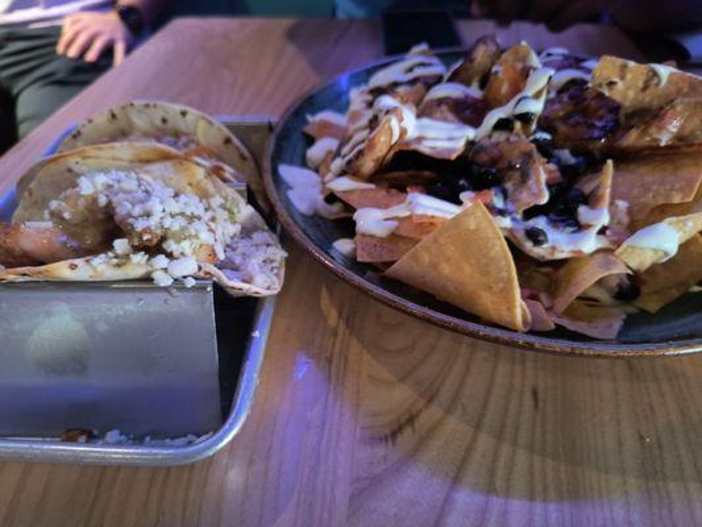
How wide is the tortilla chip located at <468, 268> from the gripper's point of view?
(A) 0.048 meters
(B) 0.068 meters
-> B
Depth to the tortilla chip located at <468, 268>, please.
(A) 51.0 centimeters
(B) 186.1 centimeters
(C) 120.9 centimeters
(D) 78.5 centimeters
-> A
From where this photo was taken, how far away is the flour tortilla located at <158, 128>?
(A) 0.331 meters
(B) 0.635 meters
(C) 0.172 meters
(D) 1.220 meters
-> B
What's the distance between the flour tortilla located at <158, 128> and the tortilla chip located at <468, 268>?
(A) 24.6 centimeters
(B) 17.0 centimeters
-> A
